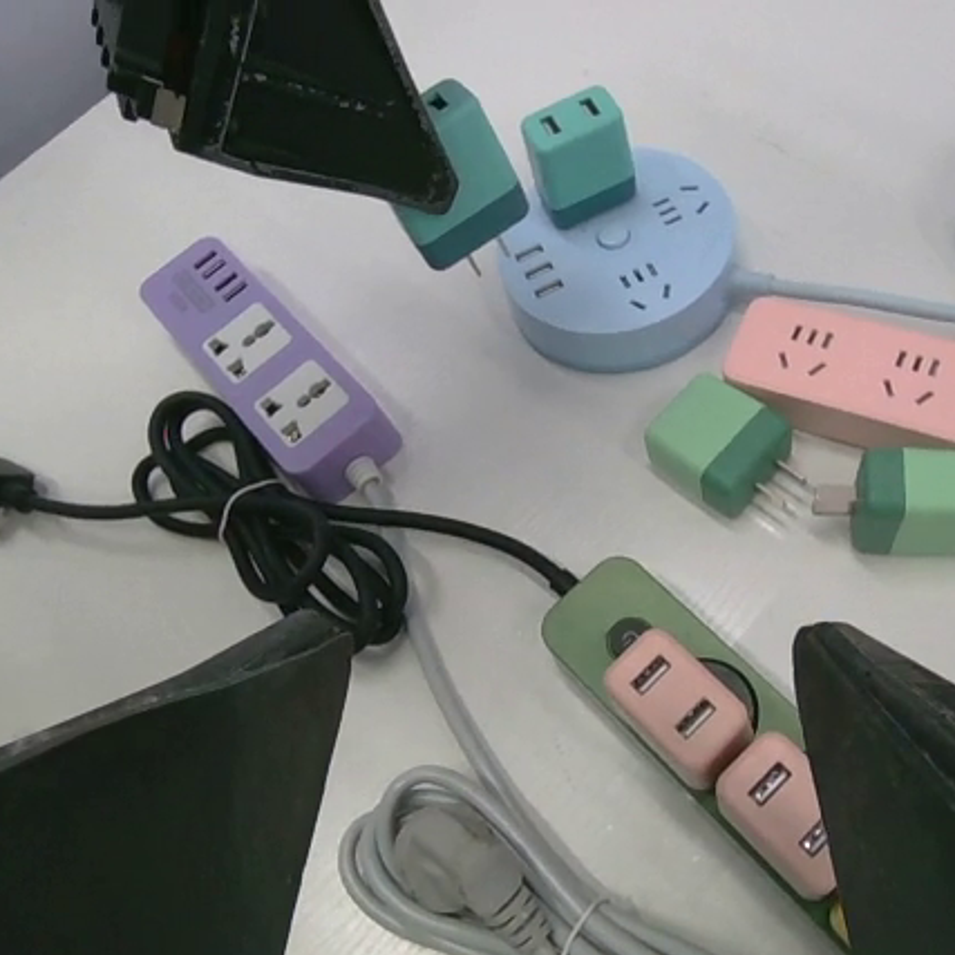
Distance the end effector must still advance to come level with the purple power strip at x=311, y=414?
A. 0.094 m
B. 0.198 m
B. 0.198 m

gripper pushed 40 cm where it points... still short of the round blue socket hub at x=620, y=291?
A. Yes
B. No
B. No

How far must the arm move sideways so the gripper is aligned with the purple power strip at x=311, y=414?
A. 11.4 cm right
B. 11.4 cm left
B. 11.4 cm left

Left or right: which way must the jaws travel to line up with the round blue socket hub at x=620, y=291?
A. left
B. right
B. right

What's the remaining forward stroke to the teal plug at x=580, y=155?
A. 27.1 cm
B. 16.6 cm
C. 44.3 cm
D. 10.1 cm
A. 27.1 cm

